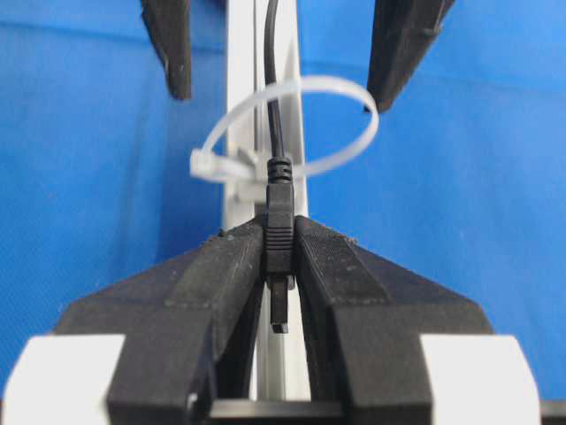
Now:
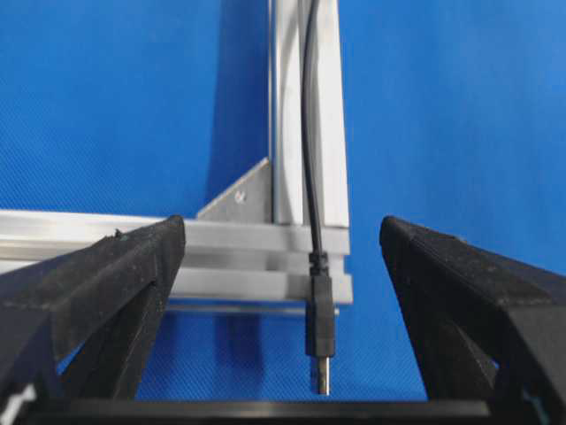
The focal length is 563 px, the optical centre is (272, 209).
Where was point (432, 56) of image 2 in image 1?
[456, 280]
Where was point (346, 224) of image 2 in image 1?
out of view
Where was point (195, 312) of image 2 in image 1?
out of view
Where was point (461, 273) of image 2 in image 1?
on the gripper
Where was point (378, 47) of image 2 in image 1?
hidden
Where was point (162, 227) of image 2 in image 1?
on the gripper
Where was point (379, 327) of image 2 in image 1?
out of view
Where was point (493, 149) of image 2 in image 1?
out of view
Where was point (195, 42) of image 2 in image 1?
hidden
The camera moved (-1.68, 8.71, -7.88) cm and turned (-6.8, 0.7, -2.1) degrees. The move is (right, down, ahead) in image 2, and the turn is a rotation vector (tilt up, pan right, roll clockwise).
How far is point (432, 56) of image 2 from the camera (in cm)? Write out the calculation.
Same point in image 1: (456, 280)
Lens distortion: small
Without the rotation = (456, 280) rotated by (6.8, -0.7, 2.1) degrees = (445, 219)
Shift in y = 219 - 56 = 163 px
Pixels from centre = 219 - 209 = 10 px
Depth = (focal length × move down - pixels from centre × move ahead) / shift = (563 × 8.71 - 10 × (-7.88)) / 163 = (4903.73 - (-78.8)) / 163 = 4982.53 / 163 = 30.6 cm
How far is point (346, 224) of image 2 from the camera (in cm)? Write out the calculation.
Same point in image 1: out of view, so can't triangulate
Depth ≈ 22.3 cm
